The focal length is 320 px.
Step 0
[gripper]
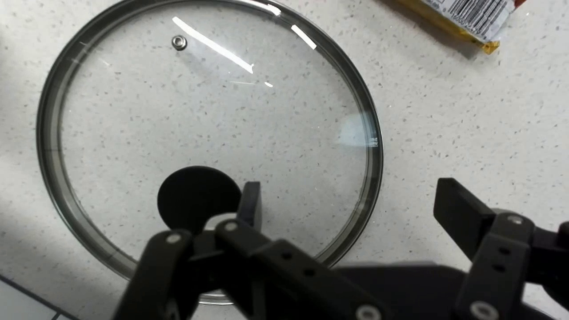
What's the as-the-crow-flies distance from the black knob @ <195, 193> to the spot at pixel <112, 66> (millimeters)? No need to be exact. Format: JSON {"result_mm": 124}
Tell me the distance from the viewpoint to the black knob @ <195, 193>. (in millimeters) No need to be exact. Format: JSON {"result_mm": 215}
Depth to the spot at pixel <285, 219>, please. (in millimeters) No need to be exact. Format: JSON {"result_mm": 302}
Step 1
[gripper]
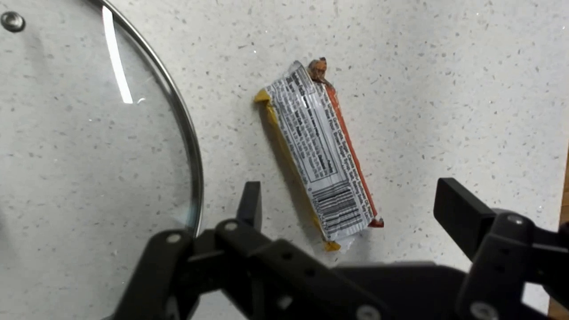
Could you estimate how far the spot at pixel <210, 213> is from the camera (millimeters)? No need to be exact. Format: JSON {"result_mm": 226}
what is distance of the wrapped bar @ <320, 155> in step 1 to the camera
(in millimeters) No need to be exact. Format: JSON {"result_mm": 194}
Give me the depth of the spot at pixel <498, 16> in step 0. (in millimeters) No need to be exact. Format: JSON {"result_mm": 218}
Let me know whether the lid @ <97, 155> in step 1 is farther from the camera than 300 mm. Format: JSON {"result": false}
